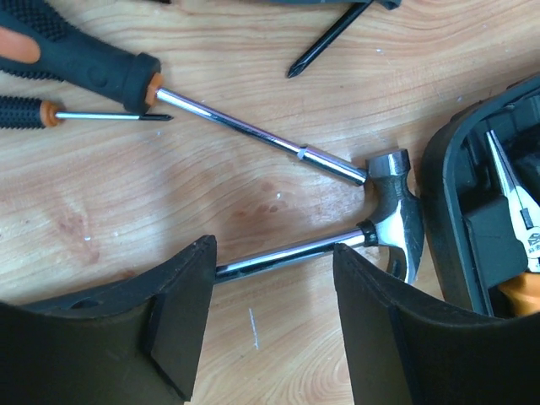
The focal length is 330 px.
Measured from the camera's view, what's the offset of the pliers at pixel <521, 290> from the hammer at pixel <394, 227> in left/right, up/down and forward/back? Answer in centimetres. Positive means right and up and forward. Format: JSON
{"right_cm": 6.3, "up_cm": -3.1, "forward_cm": 0.3}
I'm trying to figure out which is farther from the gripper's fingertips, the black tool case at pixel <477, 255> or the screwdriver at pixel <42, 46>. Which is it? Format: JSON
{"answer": "screwdriver"}
